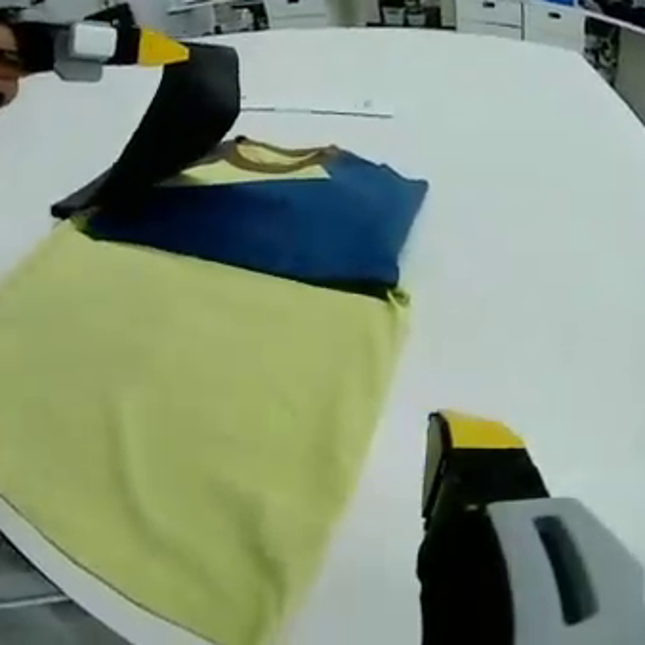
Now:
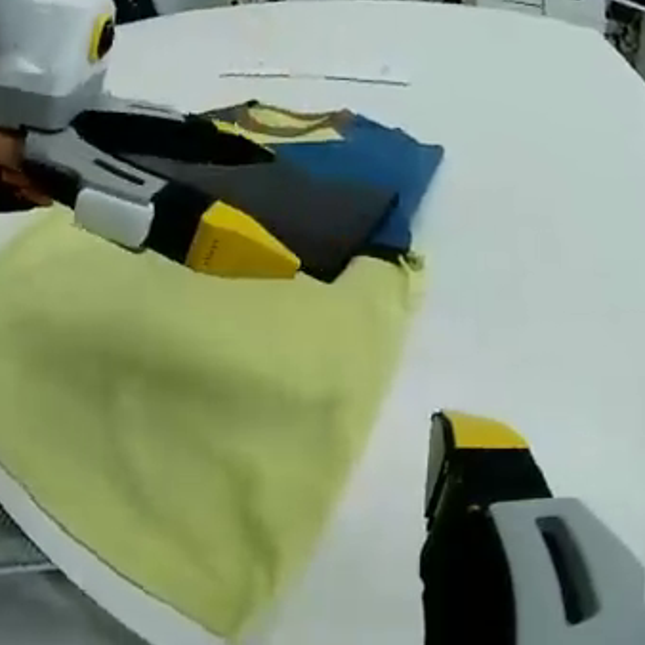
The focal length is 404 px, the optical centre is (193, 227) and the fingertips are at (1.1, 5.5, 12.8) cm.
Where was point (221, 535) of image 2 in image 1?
[226, 554]
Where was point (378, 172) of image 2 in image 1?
[365, 208]
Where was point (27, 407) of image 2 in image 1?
[27, 439]
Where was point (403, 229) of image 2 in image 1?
[391, 264]
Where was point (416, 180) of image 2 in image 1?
[402, 215]
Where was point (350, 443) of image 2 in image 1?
[346, 469]
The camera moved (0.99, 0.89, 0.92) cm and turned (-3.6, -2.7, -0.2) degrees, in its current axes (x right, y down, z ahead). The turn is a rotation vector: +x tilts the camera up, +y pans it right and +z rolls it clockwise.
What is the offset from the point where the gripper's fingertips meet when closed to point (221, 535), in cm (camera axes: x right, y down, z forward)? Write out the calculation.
Same point in image 1: (226, 554)
Lens distortion: too large to triangulate
Depth ≈ 14.4 cm
Right of the camera ≈ 1.3 cm
Down from the camera ≈ 14.0 cm
From the fingertips = (right, down, depth) − fingertips = (1.3, 14.0, 14.4) − (1.1, 5.5, 12.8) = (0.2, 8.5, 1.6) cm
Would the fingertips close on that exact spot? no
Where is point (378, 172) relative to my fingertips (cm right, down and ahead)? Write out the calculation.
Same point in image 1: (365, 208)
Lens distortion: too large to triangulate
Depth ≈ 30.5 cm
Right of the camera ≈ 15.2 cm
Down from the camera ≈ -4.5 cm
From the fingertips = (right, down, depth) − fingertips = (15.2, -4.5, 30.5) − (1.1, 5.5, 12.8) = (14.1, -10.0, 17.7) cm
Would the fingertips close on that exact spot? no
